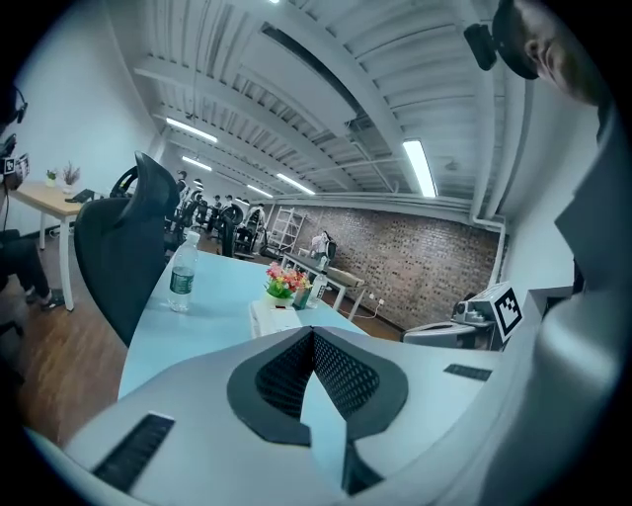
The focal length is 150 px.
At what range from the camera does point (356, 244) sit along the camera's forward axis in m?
3.841

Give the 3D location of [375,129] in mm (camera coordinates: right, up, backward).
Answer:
(939, 1841, -1814)

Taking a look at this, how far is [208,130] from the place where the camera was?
254.7 cm

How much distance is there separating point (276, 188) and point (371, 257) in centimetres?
404.4

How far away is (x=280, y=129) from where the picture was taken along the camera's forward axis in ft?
7.476

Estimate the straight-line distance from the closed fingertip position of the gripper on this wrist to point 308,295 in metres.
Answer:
0.576

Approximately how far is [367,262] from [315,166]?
9.479 ft

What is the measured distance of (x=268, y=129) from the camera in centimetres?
222.5

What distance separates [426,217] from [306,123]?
10.267 ft

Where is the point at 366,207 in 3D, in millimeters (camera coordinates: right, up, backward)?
(1371, 1137, -3677)

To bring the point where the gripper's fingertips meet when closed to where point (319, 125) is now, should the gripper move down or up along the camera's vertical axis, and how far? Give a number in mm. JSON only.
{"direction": "up", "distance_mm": 1887}

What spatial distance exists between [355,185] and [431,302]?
3.393 m

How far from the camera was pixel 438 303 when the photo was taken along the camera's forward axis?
2339 mm

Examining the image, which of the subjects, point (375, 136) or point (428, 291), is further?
point (428, 291)

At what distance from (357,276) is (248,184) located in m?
4.841

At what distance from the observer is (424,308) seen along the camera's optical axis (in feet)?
8.212

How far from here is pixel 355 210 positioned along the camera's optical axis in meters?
4.110

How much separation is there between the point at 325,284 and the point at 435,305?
9.824ft

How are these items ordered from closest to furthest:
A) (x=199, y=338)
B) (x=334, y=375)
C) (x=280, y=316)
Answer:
(x=334, y=375) → (x=199, y=338) → (x=280, y=316)

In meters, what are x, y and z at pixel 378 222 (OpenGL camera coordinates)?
(1.641, 0.710, -3.585)

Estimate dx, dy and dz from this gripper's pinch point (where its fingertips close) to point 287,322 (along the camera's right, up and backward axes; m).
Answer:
(-0.086, -0.163, -0.310)

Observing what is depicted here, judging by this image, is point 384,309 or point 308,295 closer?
point 308,295

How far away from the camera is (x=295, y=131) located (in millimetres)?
2457

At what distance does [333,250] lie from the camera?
3828 millimetres

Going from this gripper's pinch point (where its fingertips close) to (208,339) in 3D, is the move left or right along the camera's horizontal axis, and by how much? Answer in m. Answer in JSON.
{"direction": "left", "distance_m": 0.266}

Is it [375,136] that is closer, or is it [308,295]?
[308,295]

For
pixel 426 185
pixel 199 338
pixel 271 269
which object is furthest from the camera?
pixel 426 185
